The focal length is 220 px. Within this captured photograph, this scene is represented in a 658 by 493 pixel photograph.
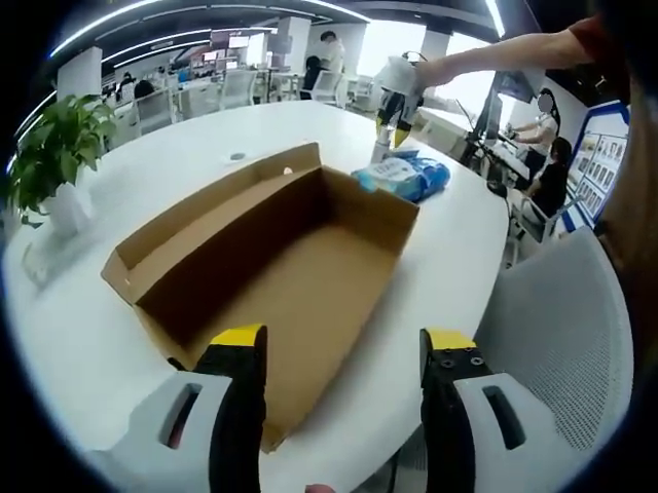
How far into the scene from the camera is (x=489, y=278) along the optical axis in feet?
1.046

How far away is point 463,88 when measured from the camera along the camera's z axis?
3.190 metres

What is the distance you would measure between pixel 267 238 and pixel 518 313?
36.9 cm

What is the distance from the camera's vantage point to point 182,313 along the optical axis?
0.170 metres

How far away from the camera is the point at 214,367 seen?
0.064 m

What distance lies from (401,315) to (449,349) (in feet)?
0.584

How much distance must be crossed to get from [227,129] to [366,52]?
5264mm

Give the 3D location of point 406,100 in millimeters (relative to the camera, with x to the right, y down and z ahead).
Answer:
(135, -273, 352)

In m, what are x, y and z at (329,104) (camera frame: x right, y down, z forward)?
(-0.125, -1.956, 2.744)

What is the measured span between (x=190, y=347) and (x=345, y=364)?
16.8 cm

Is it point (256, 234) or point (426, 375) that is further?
point (256, 234)

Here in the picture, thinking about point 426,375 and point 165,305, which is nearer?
point 426,375

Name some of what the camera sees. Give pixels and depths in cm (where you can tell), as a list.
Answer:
- grey mesh chair (576, 340)
- brown cardboard shoe box (298, 267): 27.4 cm
- potted plant (58, 144)
- blue soft pack (403, 177): 37.0 cm

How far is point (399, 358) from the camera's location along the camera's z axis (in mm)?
210

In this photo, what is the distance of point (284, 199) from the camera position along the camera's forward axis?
10.13 inches

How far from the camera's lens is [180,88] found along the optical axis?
69.57 inches

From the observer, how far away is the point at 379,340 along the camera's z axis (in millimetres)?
225

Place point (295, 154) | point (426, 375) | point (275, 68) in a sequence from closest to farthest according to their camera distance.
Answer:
point (426, 375), point (295, 154), point (275, 68)
